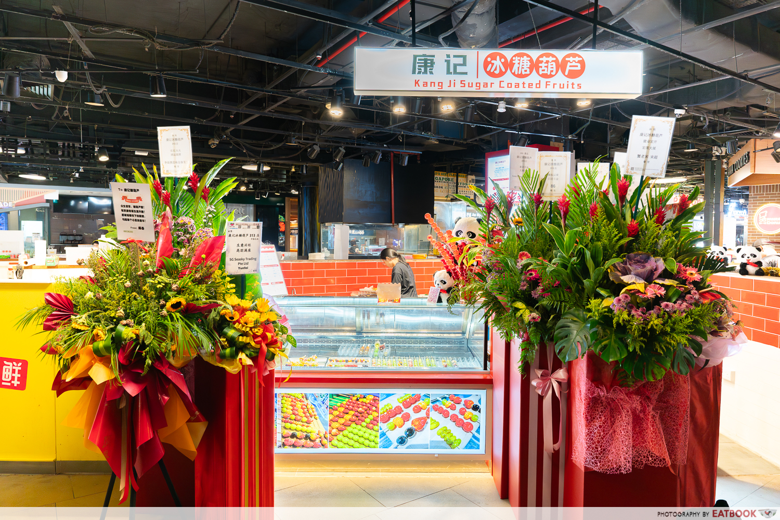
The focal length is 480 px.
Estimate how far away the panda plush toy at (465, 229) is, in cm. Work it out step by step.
Opposite edges: (452, 232), (481, 232)
Actual size ≈ 22.5 cm
Size in pixels = 481 - 452 = 29 px
Distance from the camera = focal length * actual size / size in pixels = 480 * 22.5 / 29 = 372.4 cm
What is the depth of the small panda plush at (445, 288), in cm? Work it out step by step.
Opposite edges: (438, 270), (446, 303)
Actual size ≈ 24.7 cm
Size in pixels = sqrt((446 - 438)^2 + (303 - 270)^2) = 34 px
Distance from the camera = focal length * actual size / size in pixels = 480 * 24.7 / 34 = 348.7 cm
